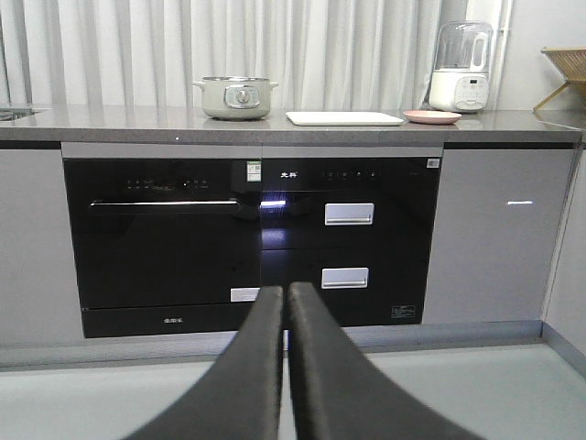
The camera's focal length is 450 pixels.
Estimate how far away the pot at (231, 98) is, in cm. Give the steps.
Physical span ≈ 22.6 cm
Endpoints: (202, 98), (269, 98)
Span in the image = 269 − 202 = 67 px
Distance from the camera = focal length × physical span ÷ span in the image = 450 × 22.6 ÷ 67 = 151.8 cm
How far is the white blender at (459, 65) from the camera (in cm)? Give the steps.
Physical span ≈ 21.5 cm
Endpoints: (435, 64), (488, 68)
Span in the image = √((488 − 435)² + (68 − 64)²) = 53 px
Distance from the camera = focal length × physical span ÷ span in the image = 450 × 21.5 ÷ 53 = 182.5 cm
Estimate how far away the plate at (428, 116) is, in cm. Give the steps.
Physical span ≈ 17.6 cm
Endpoints: (405, 116), (458, 118)
Span in the image = √((458 − 405)² + (118 − 116)²) = 53 px
Distance from the camera = focal length × physical span ÷ span in the image = 450 × 17.6 ÷ 53 = 149.4 cm
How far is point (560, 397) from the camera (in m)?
1.450
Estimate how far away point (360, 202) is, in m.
1.485
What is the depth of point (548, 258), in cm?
162.4
